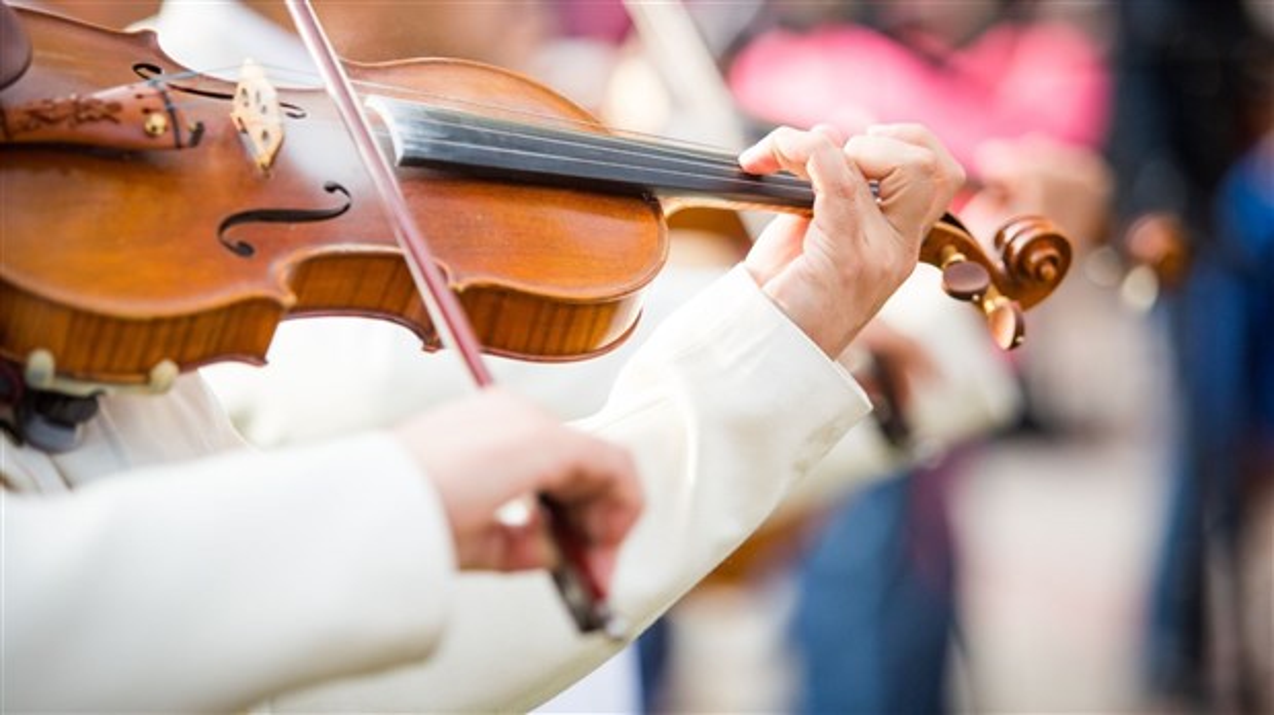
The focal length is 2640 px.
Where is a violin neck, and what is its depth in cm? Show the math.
Location: (582, 159)
Edge pixels: (368, 101), (812, 196)
Size in the image = √((812 − 368)² + (196 − 101)²) = 454 px
True size ≈ 21.0 cm
Depth = focal length × true size ÷ size in the image = 2640 × 21.0 ÷ 454 = 122.1 cm
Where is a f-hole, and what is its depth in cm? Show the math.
Location: (280, 218)
Edge pixels: (218, 239), (350, 198)
Size in the image = √((350 − 218)² + (239 − 198)²) = 138 px
True size ≈ 5.7 cm
Depth = focal length × true size ÷ size in the image = 2640 × 5.7 ÷ 138 = 109.0 cm
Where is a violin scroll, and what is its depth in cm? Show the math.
Location: (1003, 272)
Edge pixels: (921, 255), (1061, 280)
Size in the image = √((1061 − 921)² + (280 − 255)²) = 142 px
True size ≈ 7.2 cm
Depth = focal length × true size ÷ size in the image = 2640 × 7.2 ÷ 142 = 133.9 cm
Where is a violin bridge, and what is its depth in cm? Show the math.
Location: (257, 114)
Edge pixels: (247, 60), (268, 167)
Size in the image = √((268 − 247)² + (167 − 60)²) = 109 px
True size ≈ 4.7 cm
Depth = focal length × true size ÷ size in the image = 2640 × 4.7 ÷ 109 = 113.8 cm
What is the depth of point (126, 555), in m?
0.949
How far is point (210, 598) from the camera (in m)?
0.952
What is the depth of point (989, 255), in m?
1.336
